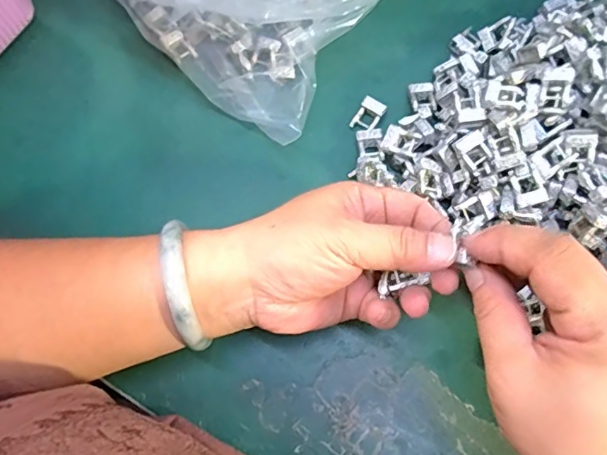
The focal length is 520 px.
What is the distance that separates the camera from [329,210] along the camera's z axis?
0.251m

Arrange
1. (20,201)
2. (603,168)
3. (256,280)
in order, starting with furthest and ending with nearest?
(20,201)
(603,168)
(256,280)

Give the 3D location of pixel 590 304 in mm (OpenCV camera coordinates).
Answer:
(107, 29, 191)

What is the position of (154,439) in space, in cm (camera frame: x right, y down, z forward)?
(-6.0, 8.5, 21.2)

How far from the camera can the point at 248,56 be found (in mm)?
354

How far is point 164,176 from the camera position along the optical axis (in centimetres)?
34.6

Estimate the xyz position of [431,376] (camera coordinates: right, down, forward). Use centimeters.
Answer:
(7.5, 8.7, 30.2)

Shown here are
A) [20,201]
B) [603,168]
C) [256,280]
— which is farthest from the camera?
[20,201]

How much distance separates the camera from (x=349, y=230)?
9.42 inches

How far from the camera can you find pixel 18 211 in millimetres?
341

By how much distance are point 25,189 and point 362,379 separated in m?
0.244

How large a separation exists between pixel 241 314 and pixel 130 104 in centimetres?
17.9

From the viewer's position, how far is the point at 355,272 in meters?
0.245

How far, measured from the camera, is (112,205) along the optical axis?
1.129 ft

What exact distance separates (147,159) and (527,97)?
0.239 m

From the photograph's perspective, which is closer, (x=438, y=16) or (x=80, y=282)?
(x=80, y=282)

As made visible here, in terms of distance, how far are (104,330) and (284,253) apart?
0.324 feet

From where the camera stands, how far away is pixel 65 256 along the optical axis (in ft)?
0.872

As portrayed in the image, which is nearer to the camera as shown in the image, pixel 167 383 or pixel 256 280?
pixel 256 280

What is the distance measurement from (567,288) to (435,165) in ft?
0.441

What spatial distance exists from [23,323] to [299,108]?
0.194m

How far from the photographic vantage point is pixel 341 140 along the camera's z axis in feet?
1.129

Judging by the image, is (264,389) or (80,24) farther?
(80,24)
